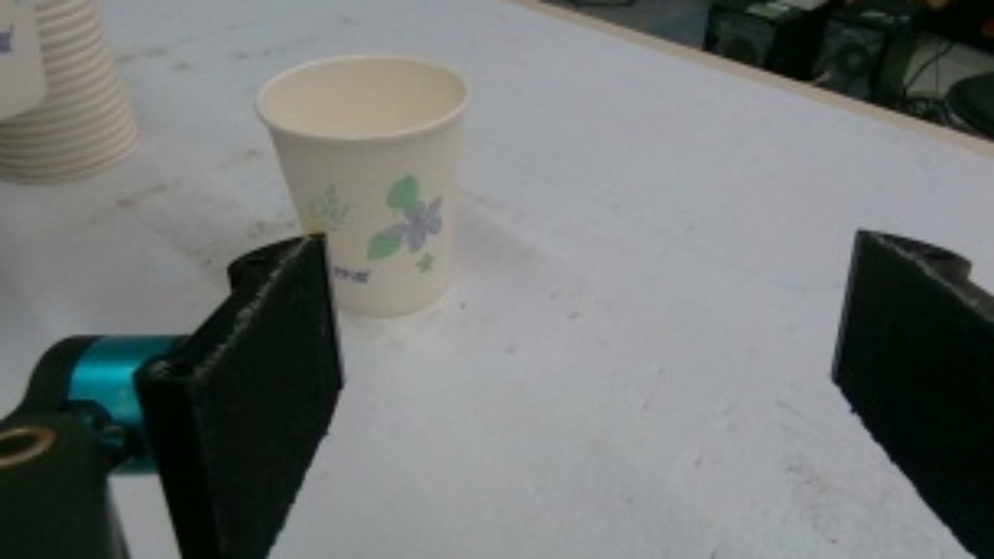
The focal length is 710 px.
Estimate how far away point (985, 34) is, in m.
2.368
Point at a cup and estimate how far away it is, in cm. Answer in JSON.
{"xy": [362, 112], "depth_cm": 27.8}
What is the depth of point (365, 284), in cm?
26.4
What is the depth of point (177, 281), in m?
0.291
